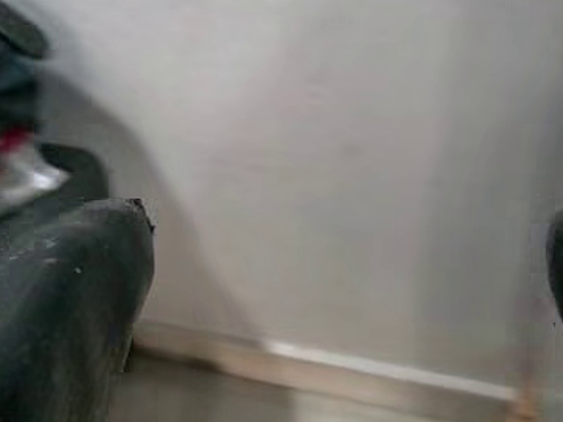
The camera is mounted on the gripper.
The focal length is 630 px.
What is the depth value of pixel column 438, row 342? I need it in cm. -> I'd say 83 cm.
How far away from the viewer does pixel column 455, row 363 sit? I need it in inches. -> 33 in or so.
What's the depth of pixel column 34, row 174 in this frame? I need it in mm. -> I'd say 625 mm.
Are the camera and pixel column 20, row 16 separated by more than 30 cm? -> yes
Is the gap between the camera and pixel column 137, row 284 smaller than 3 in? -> no
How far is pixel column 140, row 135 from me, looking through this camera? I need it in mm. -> About 765 mm from the camera.
